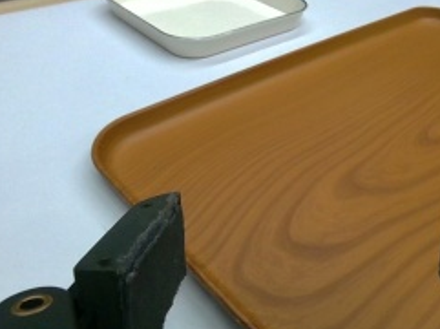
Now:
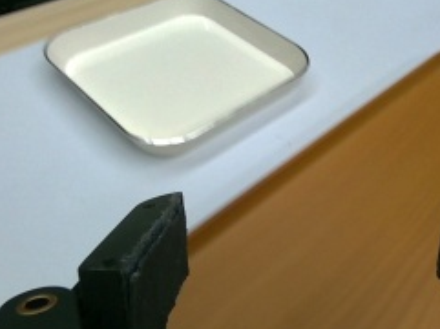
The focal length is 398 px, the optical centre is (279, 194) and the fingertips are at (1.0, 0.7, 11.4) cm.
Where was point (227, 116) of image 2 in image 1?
[237, 29]
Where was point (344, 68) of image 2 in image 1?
[336, 18]
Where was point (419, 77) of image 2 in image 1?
[396, 22]
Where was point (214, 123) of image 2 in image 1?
[229, 33]
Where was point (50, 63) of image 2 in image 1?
out of view
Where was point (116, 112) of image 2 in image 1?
[155, 23]
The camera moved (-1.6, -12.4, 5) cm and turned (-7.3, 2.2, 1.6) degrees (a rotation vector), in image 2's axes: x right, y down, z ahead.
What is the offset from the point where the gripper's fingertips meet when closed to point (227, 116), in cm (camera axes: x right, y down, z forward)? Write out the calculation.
Match in image 1: (237, 29)
Lens distortion: small
Without the rotation = (237, 29) rotated by (7.3, -2.2, -1.6) degrees = (213, -34)
Shift in y = -34 − 116 = -150 px
Pixels from centre = -34 − 194 = -228 px
Depth = (focal length × move down − pixels from centre × move ahead) / shift = (398 × (-12.4) − (-228) × 5) / (-150) = (-4935.2 − (-1140)) / (-150) = -3795.2 / (-150) = 25.3 cm
Right of the camera = (x − centre x) × depth / focal length = (227 − 279) × 25.3 / 398 = -3.3 cm
Down from the camera = (y − centre y) × depth / focal length = (116 − 194) × 25.3 / 398 = -5.0 cm
Offset = (right, down, depth) − fingertips = (-3.3, -5.0, 25.3) − (1.0, 0.7, 11.4) = (-4.3, -5.7, 13.9) cm
Is that point where the fingertips would close? no
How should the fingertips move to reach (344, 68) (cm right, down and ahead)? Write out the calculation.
Match in image 1: (336, 18)
Lens distortion: small
Without the rotation = (336, 18) rotated by (7.3, -2.2, -1.6) degrees = (318, -47)
Shift in y = -47 − 68 = -115 px
Pixels from centre = -47 − 194 = -241 px
Depth = (focal length × move down − pixels from centre × move ahead) / shift = (398 × (-12.4) − (-241) × 5) / (-115) = (-4935.2 − (-1205)) / (-115) = -3730.2 / (-115) = 32.4 cm
Right of the camera = (x − centre x) × depth / focal length = (344 − 279) × 32.4 / 398 = 5.3 cm
Down from the camera = (y − centre y) × depth / focal length = (68 − 194) × 32.4 / 398 = -10.3 cm
Offset = (right, down, depth) − fingertips = (5.3, -10.3, 32.4) − (1.0, 0.7, 11.4) = (4.3, -11.0, 21.0) cm
Is that point where the fingertips would close? no
